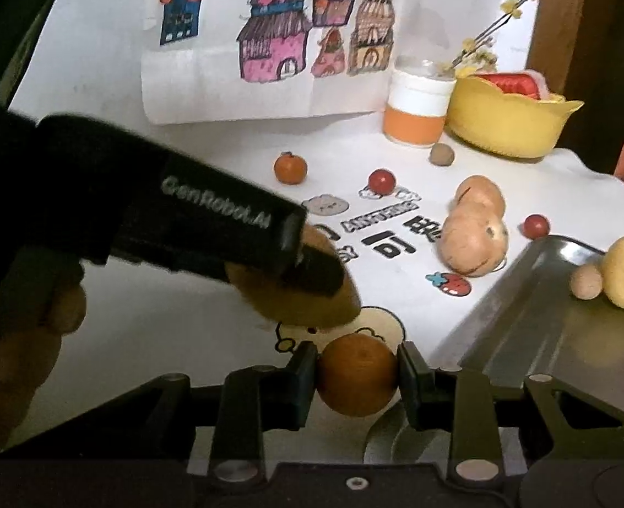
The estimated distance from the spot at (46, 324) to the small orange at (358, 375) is 100mm.
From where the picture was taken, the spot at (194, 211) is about 99mm away.
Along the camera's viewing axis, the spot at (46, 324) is 111mm out.
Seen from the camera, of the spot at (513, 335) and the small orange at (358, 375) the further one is the spot at (513, 335).
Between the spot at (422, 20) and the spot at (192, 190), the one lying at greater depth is the spot at (422, 20).
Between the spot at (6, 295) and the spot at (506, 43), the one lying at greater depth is the spot at (506, 43).
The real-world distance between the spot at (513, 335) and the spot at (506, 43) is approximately 603mm.
